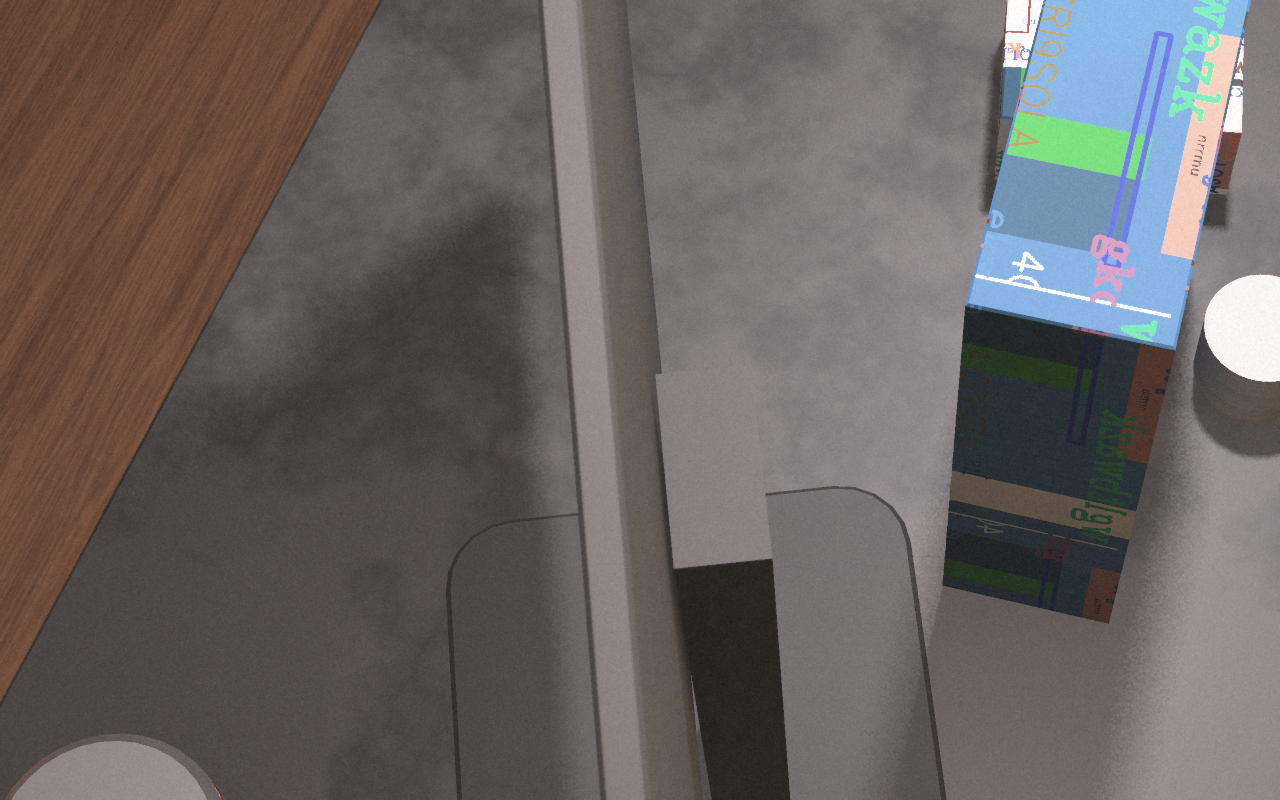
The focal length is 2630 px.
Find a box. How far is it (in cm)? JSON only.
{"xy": [1083, 294], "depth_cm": 75.7}
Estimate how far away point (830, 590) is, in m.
0.947
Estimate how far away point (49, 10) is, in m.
1.986
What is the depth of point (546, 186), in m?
1.040
